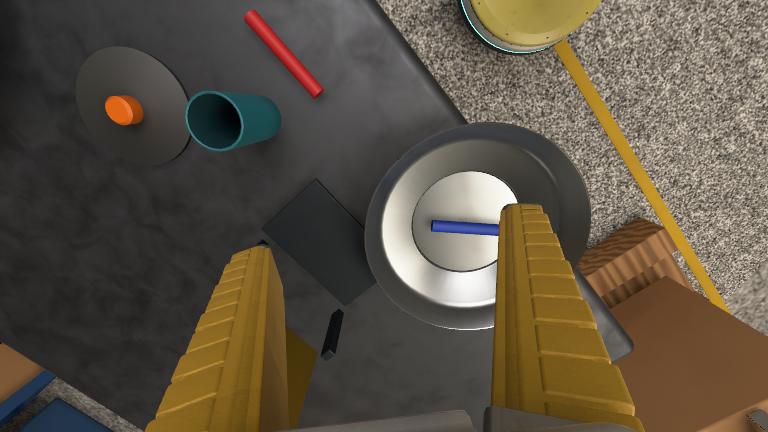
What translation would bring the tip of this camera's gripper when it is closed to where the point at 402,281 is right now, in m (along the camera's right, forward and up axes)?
(0.033, 0.394, -0.103)

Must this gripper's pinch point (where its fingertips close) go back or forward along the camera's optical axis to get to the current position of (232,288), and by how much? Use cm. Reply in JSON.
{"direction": "back", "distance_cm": 4.8}

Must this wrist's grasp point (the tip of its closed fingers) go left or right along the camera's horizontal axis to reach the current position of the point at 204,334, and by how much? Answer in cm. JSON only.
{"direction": "left", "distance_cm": 5.7}

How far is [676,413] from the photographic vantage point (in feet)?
3.399

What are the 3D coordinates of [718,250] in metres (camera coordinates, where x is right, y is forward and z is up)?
(1.640, 1.497, -0.169)

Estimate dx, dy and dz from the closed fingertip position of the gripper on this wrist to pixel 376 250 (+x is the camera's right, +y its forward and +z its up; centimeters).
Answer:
(-1.4, 35.7, -4.2)

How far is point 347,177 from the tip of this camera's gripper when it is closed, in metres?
0.379

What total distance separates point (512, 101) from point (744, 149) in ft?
3.462

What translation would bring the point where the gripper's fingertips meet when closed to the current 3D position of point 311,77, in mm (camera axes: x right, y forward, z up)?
(-111, 294, 227)

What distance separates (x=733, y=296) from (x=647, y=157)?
0.966 m

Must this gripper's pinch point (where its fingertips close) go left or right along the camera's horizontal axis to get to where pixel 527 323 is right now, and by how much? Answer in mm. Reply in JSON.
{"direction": "right", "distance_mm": 34}

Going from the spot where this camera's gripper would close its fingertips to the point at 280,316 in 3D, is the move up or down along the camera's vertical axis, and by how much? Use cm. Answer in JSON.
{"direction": "down", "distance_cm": 2.6}

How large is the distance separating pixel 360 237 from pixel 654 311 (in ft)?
4.847

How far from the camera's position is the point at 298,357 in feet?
1.322

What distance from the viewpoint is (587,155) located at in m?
1.350

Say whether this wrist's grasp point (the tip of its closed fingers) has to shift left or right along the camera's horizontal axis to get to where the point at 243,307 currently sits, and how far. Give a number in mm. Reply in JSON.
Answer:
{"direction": "left", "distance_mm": 50}

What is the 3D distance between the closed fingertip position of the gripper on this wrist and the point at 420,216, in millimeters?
387

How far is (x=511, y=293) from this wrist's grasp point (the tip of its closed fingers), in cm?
8.7

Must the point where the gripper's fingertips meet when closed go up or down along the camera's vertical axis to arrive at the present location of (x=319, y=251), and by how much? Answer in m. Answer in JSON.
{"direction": "down", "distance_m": 0.048}

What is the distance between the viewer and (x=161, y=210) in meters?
0.555
